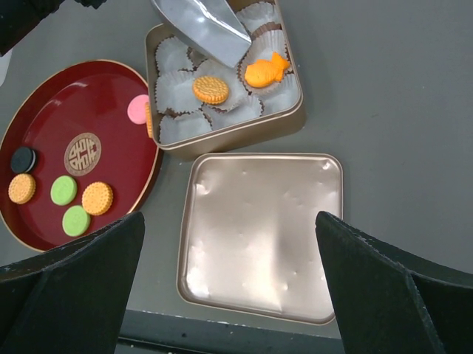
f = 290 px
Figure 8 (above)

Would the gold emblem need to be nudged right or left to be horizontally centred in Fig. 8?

right

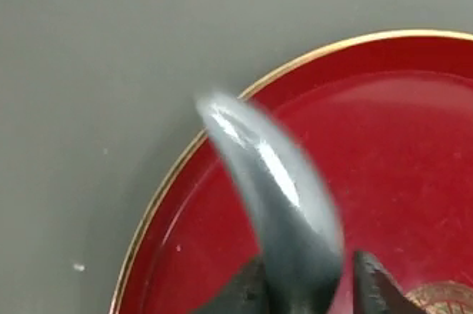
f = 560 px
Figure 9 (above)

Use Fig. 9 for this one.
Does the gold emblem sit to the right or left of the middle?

right

